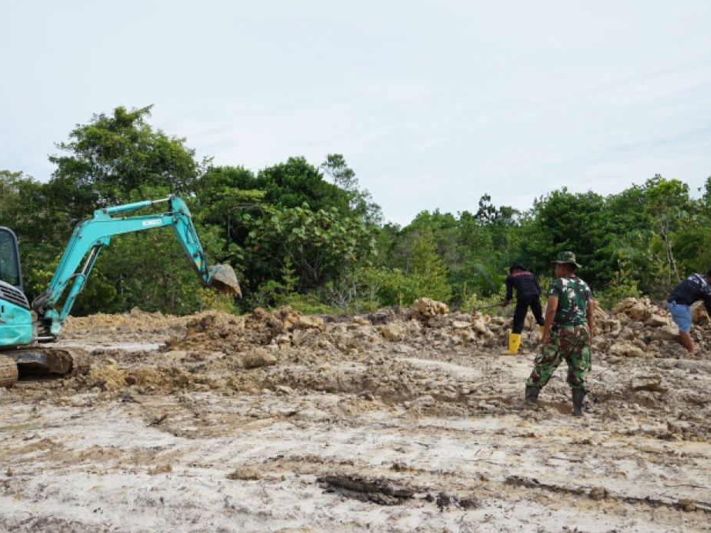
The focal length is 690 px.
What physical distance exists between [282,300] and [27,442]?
15914 mm

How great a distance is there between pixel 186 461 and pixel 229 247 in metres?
19.7

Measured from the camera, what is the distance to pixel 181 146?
2651 centimetres

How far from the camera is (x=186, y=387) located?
905cm

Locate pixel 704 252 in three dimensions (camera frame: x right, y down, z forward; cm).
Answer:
(1013, -40, 2046)

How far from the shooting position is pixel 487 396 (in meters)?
7.73

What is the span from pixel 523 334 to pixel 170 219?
6476 mm

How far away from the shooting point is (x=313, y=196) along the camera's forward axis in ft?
92.4

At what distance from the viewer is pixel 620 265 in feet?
63.6

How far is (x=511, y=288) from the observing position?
1175 centimetres

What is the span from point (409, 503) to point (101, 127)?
968 inches

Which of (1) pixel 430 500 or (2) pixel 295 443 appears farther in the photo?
(2) pixel 295 443

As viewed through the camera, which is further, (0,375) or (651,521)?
(0,375)

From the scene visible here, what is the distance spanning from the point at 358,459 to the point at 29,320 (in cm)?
656

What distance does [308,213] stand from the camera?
24.4 m

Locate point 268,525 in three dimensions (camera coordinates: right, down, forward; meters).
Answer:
(-0.53, 1.56, 4.09)

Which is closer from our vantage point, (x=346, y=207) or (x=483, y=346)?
(x=483, y=346)

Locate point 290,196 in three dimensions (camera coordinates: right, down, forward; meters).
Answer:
(-2.57, -2.74, 27.05)

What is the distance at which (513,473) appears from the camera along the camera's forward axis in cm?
498

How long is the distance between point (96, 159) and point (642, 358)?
21156mm

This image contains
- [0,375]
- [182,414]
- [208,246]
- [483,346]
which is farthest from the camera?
[208,246]

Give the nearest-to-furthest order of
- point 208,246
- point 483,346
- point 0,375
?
1. point 0,375
2. point 483,346
3. point 208,246

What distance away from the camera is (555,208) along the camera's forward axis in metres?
24.1
